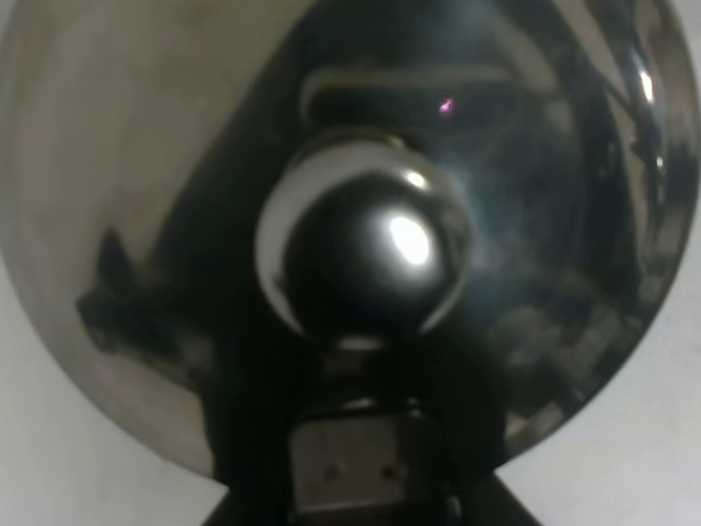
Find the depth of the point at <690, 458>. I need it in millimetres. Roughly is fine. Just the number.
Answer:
168
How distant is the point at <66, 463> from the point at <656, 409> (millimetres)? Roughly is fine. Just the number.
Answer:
128
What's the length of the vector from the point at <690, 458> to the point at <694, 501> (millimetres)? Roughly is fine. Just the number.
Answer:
9
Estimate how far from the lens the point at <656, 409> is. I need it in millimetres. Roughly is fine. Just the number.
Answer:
168
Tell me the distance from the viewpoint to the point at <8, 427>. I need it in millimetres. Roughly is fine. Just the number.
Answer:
184
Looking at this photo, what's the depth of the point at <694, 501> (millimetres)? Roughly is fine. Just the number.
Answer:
168
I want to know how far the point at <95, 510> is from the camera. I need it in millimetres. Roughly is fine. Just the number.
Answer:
182
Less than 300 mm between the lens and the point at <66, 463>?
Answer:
Yes.
